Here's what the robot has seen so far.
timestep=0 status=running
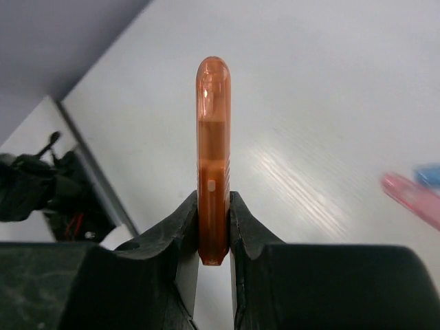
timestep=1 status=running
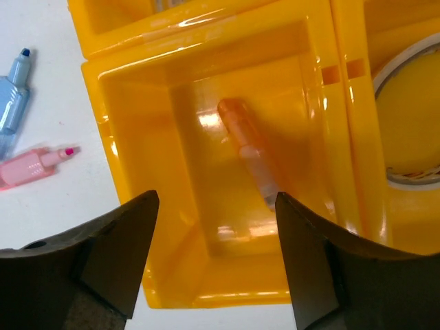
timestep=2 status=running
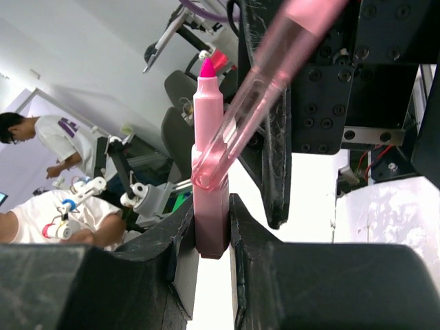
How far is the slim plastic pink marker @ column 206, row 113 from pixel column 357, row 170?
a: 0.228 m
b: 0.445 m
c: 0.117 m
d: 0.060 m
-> b
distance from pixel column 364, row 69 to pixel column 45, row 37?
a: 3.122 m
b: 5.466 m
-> a
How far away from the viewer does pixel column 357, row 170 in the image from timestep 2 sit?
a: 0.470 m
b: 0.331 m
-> a
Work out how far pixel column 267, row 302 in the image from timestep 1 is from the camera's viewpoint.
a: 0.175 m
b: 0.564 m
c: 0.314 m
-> a
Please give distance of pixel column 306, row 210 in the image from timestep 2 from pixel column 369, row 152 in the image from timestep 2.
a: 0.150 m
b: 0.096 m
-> a
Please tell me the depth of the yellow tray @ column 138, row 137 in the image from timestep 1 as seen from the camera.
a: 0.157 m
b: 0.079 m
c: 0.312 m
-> a
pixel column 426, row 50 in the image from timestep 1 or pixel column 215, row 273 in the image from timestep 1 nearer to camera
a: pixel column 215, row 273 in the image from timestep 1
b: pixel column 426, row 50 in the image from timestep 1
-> b
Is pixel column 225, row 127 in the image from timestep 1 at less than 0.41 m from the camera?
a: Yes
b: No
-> a
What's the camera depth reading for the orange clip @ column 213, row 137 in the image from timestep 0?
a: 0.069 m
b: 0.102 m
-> b
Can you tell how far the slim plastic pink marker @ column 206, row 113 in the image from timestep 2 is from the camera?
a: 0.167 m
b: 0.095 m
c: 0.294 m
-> b
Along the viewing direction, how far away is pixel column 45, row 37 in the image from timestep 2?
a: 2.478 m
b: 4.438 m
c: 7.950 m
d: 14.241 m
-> a
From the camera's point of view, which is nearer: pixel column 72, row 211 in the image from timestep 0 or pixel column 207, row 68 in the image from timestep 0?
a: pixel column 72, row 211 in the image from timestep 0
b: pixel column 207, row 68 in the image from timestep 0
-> b
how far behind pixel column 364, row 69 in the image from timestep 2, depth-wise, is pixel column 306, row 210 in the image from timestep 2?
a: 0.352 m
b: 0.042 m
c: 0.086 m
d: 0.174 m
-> a
